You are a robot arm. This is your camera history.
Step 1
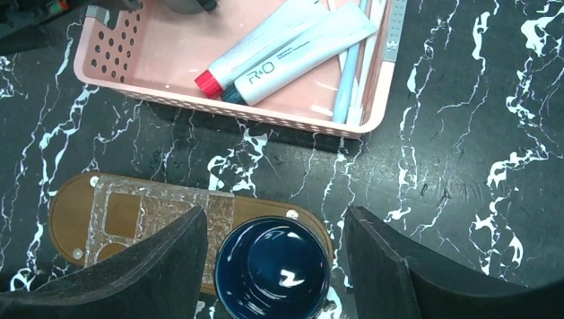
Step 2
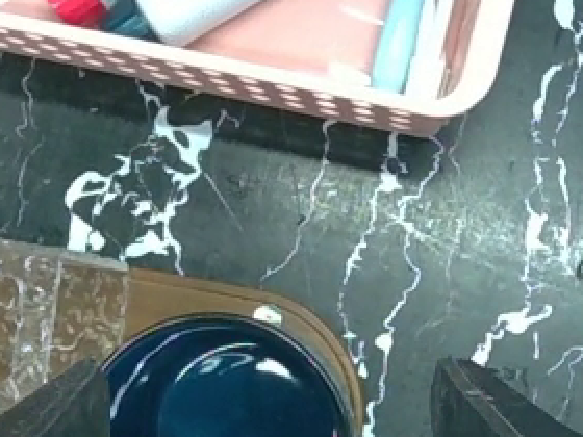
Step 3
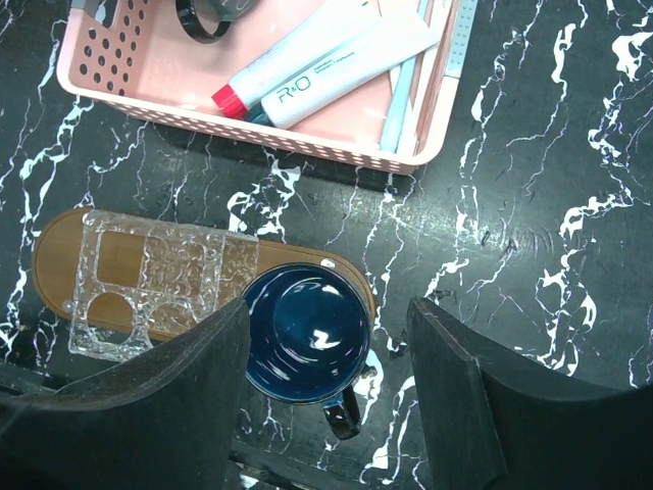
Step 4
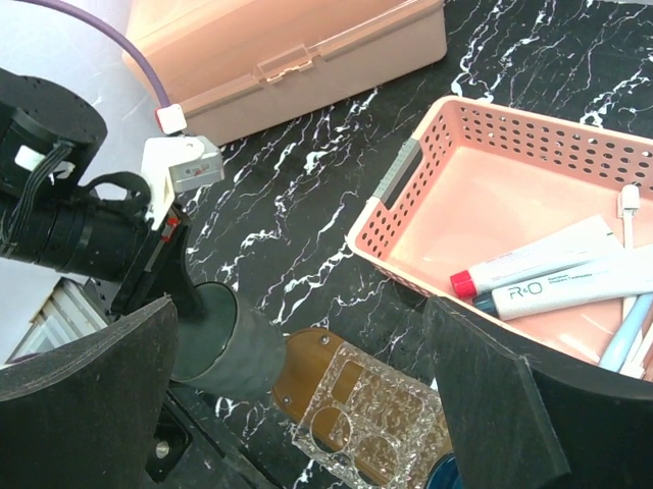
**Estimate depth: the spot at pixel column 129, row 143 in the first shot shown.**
17.5 in.

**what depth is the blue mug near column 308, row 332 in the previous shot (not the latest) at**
13.4 in.

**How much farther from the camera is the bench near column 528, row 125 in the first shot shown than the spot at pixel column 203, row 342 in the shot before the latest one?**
11.2 in.

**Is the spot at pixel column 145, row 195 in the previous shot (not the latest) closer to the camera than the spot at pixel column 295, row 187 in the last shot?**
Yes.

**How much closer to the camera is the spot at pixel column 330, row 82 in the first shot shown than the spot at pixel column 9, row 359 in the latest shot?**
13.0 in.

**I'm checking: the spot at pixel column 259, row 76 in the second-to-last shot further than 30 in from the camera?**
No.

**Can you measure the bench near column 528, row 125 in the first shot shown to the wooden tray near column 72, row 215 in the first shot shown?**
19.0 in.

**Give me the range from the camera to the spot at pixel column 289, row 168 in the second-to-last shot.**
15.7 in.

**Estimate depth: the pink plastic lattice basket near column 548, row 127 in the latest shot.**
17.4 in.

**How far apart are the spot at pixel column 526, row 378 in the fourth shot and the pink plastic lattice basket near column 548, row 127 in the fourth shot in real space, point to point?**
16.8 in.

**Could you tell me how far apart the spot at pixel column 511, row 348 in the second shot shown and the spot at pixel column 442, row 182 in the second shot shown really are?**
3.0 in.

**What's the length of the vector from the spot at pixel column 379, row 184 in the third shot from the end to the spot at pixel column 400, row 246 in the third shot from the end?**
1.1 in.

